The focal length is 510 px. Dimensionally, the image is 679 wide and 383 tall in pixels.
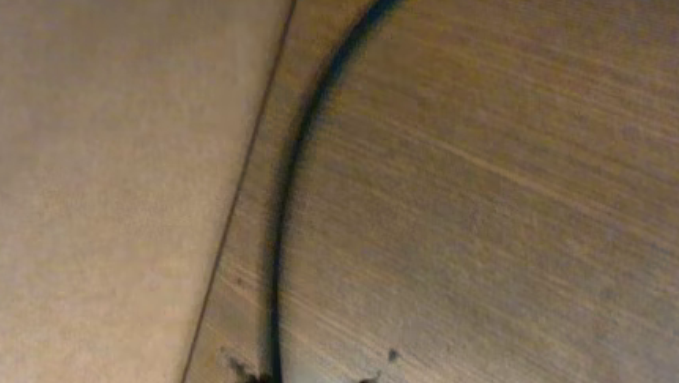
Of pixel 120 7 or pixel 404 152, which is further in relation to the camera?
pixel 404 152

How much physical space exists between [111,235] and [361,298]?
0.109 metres

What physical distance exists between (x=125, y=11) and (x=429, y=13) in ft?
0.357

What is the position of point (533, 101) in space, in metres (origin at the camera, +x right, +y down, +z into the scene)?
(0.067, -0.031, 0.183)

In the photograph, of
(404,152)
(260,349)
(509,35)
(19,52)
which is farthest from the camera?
(260,349)

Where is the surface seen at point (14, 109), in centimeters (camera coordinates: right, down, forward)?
(-10.1, -2.6, 15.6)

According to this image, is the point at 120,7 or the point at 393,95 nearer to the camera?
the point at 120,7

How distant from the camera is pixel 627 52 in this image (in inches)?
6.62

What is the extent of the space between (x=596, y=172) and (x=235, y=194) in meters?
0.158

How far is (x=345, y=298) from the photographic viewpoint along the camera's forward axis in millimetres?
226

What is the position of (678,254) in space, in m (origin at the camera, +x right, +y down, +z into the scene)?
(0.108, 0.020, 0.165)

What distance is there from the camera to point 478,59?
0.190m

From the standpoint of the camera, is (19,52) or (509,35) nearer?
(19,52)

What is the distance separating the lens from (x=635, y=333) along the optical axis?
17.3cm

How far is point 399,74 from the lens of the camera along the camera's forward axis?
0.205 meters

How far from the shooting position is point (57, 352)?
20.7 cm

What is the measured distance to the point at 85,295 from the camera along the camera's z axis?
0.680ft

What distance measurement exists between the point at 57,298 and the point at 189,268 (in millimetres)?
70

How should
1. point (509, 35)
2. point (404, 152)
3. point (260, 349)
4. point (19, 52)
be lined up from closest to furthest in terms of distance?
point (19, 52)
point (509, 35)
point (404, 152)
point (260, 349)

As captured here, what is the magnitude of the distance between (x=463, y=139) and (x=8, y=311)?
181 millimetres

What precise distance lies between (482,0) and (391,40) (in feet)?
0.119

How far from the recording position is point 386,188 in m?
0.212

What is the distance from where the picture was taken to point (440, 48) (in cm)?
19.7
